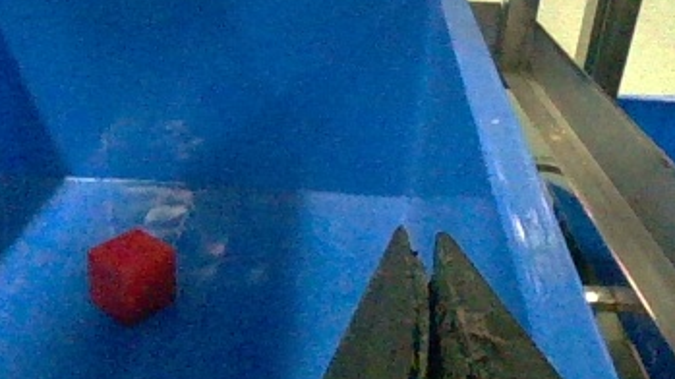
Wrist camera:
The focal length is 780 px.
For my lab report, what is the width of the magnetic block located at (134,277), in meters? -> I'd say 0.05 m.
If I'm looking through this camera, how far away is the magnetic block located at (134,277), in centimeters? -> 42 cm from the camera.
